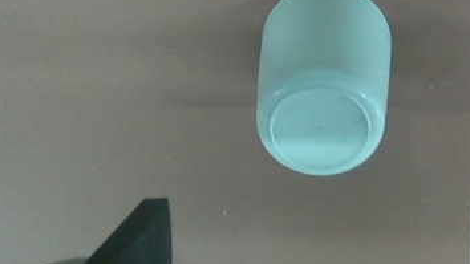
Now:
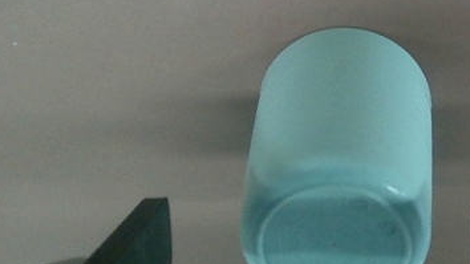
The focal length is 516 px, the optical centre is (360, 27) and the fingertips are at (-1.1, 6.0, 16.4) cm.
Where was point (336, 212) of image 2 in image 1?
[324, 104]
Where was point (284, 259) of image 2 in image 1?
[286, 135]
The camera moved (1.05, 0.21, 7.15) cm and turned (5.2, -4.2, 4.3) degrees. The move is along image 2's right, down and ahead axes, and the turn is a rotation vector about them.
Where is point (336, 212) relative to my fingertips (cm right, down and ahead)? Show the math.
In image 1: (324, 104)
Lens distortion: small
Without the rotation = (324, 104) rotated by (-5.2, 4.2, -4.3) degrees = (369, 154)
Parallax in y = 154 - 212 = -58 px
Pixels from centre = 154 - 27 = 127 px
Depth = (focal length * move down - pixels from centre * move ahead) / parallax = (516 * 0.21 - 127 * 7.15) / (-58) = (108.36 - 908.05) / (-58) = -799.69 / (-58) = 13.8 cm
Right of the camera = (x - centre x) * depth / focal length = (336 - 360) * 13.8 / 516 = -0.6 cm
Down from the camera = (y - centre y) * depth / focal length = (212 - 27) * 13.8 / 516 = 4.9 cm
From the fingertips = (right, down, depth) - fingertips = (-0.6, 4.9, 13.8) - (-1.1, 6.0, 16.4) = (0.5, -1.1, -2.6) cm
Would the fingertips close on that exact spot? maybe
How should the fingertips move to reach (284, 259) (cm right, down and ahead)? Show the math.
In image 1: (286, 135)
Lens distortion: small
Without the rotation = (286, 135) rotated by (-5.2, 4.2, -4.3) degrees = (333, 188)
Parallax in y = 188 - 259 = -71 px
Pixels from centre = 188 - 27 = 161 px
Depth = (focal length * move down - pixels from centre * move ahead) / parallax = (516 * 0.21 - 161 * 7.15) / (-71) = (108.36 - 1151.15) / (-71) = -1042.79 / (-71) = 14.7 cm
Right of the camera = (x - centre x) * depth / focal length = (284 - 360) * 14.7 / 516 = -2.2 cm
Down from the camera = (y - centre y) * depth / focal length = (259 - 27) * 14.7 / 516 = 6.6 cm
From the fingertips = (right, down, depth) - fingertips = (-2.2, 6.6, 14.7) - (-1.1, 6.0, 16.4) = (-1.1, 0.6, -1.7) cm
Would the fingertips close on that exact spot? yes
